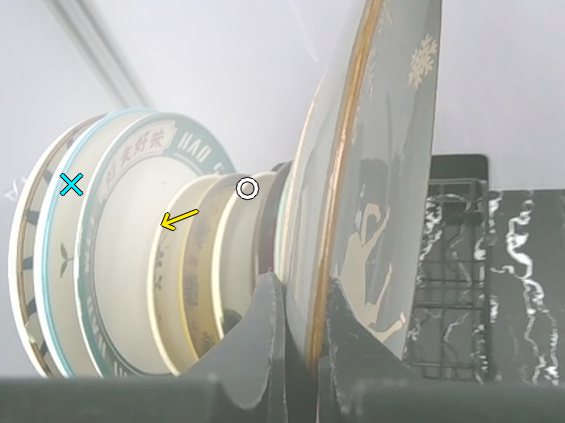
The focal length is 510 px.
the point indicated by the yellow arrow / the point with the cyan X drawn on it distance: 0.057 m.
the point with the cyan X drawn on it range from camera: 0.277 m.
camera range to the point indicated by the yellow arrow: 0.311 m.
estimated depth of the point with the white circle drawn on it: 0.318 m.
